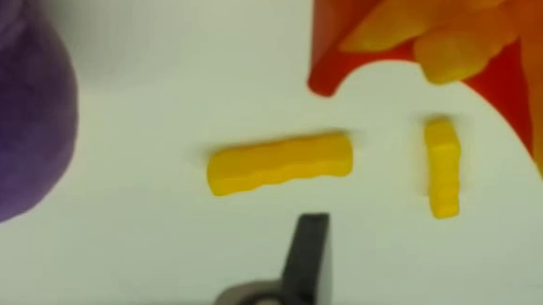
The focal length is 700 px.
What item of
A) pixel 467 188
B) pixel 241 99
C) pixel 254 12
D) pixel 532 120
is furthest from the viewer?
pixel 467 188

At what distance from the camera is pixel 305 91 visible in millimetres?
237

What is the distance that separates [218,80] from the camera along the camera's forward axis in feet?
0.756

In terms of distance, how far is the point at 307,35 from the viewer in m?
0.218

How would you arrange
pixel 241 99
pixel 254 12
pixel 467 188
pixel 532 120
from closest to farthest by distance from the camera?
pixel 532 120
pixel 254 12
pixel 241 99
pixel 467 188

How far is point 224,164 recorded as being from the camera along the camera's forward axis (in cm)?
25.8

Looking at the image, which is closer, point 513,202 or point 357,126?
point 357,126

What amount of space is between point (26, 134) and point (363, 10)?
86mm

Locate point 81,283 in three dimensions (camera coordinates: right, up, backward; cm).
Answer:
(-8.2, -5.8, -32.3)

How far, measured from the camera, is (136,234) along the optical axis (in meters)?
0.296

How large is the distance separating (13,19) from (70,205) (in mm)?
126

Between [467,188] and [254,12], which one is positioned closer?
[254,12]

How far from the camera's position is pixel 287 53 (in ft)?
0.733

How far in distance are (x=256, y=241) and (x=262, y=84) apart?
0.098 metres

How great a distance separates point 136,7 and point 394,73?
0.279ft

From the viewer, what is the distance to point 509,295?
0.381 meters

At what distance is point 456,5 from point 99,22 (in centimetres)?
11.1

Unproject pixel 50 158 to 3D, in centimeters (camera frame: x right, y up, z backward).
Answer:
(-5.3, -0.1, -18.0)

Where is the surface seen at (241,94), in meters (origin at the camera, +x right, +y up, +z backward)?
(-0.010, 0.020, -0.237)

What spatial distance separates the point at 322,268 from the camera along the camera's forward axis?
0.438 feet

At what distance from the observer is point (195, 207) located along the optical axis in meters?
0.286

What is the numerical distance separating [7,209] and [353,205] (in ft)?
0.496
